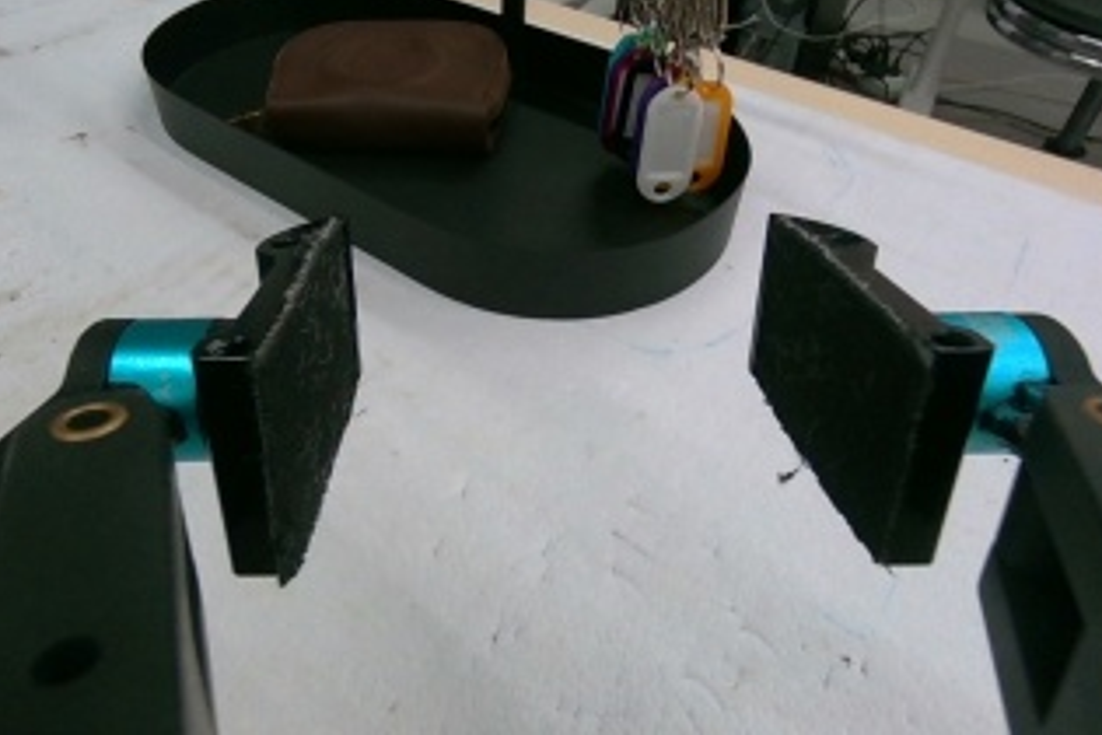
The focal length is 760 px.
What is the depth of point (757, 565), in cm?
19.8
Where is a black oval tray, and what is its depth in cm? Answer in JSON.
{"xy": [526, 229], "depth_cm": 30.1}
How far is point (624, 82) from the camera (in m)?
0.295
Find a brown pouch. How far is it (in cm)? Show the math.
Pixel: (386, 85)
Edges: (271, 83), (509, 88)
Size in the image = sqrt((509 - 271)^2 + (88 - 83)^2) = 238 px
Physical size ≈ 10.6 cm
Distance = focal length * physical size / size in the image = 760 * 10.6 / 238 = 33.8 cm
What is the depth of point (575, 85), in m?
0.371
